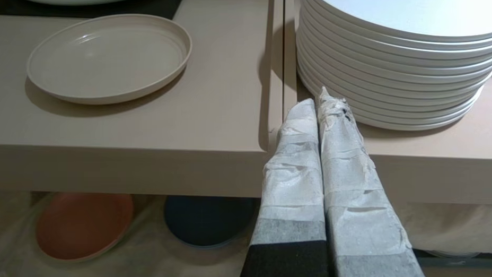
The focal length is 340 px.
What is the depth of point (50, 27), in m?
0.50
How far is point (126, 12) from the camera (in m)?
0.55
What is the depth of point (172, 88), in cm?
42.0
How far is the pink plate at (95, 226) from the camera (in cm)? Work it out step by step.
Real size ≈ 20.0 cm
Opposite edges: (35, 225), (129, 228)
Size in the image = √((129 - 35)² + (228 - 225)²) = 94 px
Depth = focal length · real size / size in the image = 340 · 20.0 / 94 = 72.3 cm
